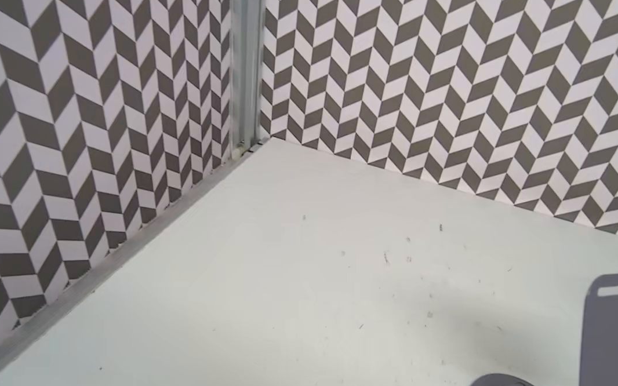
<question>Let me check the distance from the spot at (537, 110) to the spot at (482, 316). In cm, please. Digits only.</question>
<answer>27.4</answer>
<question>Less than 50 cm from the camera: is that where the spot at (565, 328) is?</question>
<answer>yep</answer>
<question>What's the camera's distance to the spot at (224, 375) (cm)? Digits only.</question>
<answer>23.3</answer>
